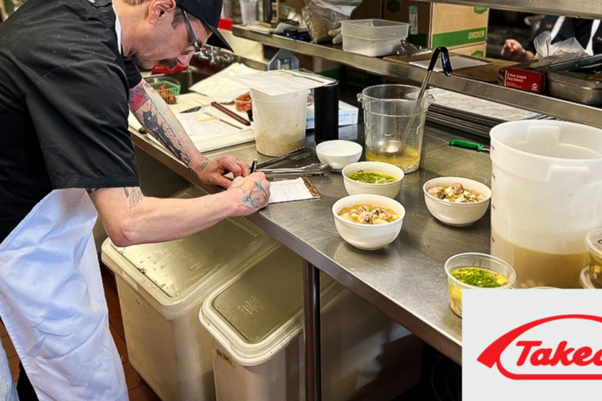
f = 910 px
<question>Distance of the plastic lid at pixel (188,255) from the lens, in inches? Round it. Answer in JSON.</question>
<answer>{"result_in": 102}</answer>
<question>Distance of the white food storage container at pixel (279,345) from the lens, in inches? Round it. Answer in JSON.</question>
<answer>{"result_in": 86}</answer>
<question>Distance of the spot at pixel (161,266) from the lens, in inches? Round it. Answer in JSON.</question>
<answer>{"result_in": 101}</answer>
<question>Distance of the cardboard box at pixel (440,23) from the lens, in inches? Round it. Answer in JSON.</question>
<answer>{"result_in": 109}</answer>
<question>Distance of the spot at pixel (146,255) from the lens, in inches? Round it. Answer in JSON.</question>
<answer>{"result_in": 103}</answer>
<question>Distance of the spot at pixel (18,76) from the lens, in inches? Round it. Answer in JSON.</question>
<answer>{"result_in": 72}</answer>
